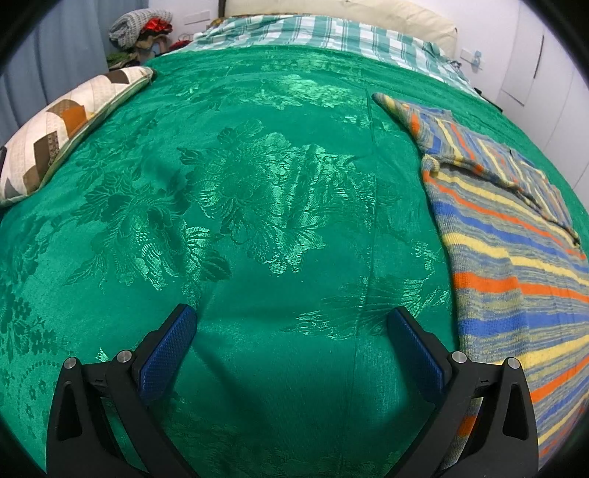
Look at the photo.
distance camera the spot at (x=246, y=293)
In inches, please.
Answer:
3.6 in
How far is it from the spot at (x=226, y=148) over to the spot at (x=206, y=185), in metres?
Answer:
0.041 m
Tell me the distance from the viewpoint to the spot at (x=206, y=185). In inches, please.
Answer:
5.0 in
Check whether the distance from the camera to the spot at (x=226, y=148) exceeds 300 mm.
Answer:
no
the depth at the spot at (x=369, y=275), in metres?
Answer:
0.098 m
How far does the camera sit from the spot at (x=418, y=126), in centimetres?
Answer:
17.6 cm
